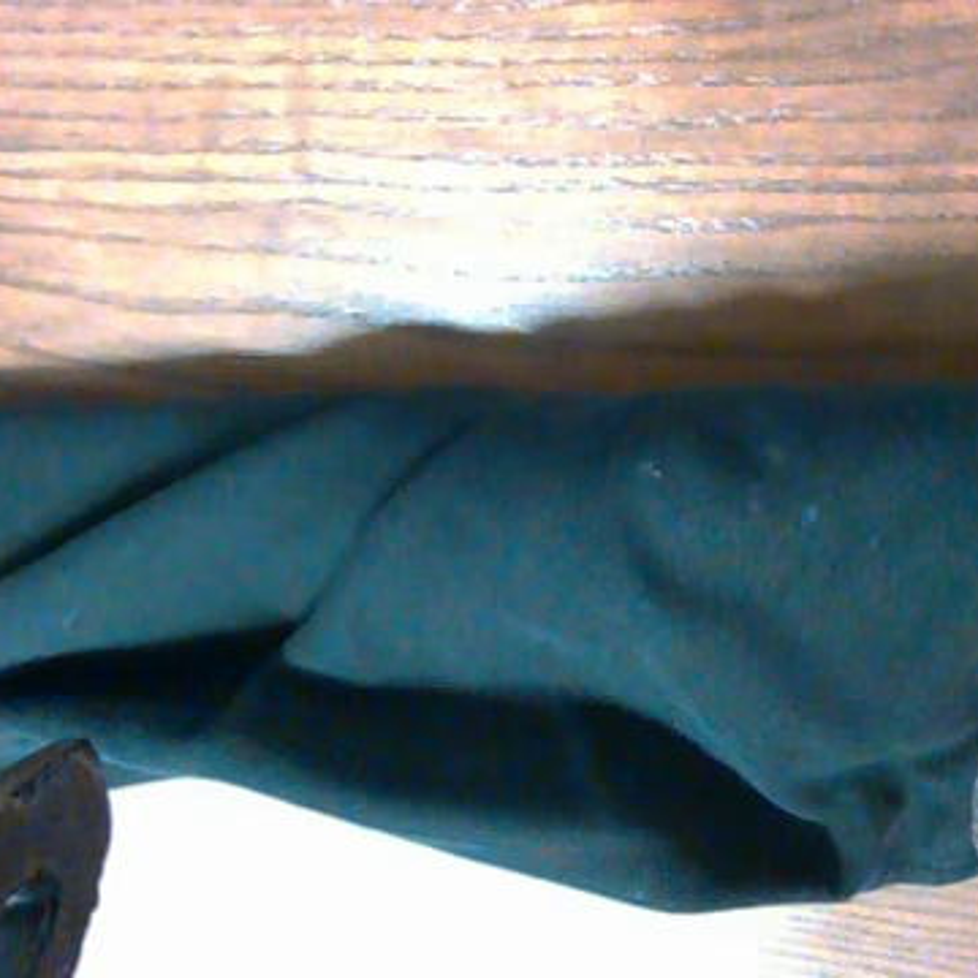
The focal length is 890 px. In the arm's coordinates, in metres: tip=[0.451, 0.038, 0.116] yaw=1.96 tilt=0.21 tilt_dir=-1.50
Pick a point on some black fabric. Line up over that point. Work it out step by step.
Black fabric: at (623, 639)
Where the gripper would land: (618, 514)
Gap right in the image ≈ 0.002 m
Gap up in the image ≈ -0.028 m
Image right, in the arm's axes = (cos(yaw), sin(yaw)) = (cos(1.96), sin(1.96)) = (-0.379, 0.925)
Image up, in the arm's axes = (-sin(yaw), cos(yaw)) = (-0.925, -0.379)
Move = gap right × image right + gap up × image up = 0.002 × (-0.379, 0.925) + (-0.028) × (-0.925, -0.379) = (0.025, 0.012) m
Goal = tip + move = (0.451, 0.038) + (0.025, 0.012) = (0.476, 0.050) m
Distance to move = √(0.025² + 0.012²) = 0.028 m
Lined up already (within 0.02 m)? 0.028 ≥ 0.02, so no
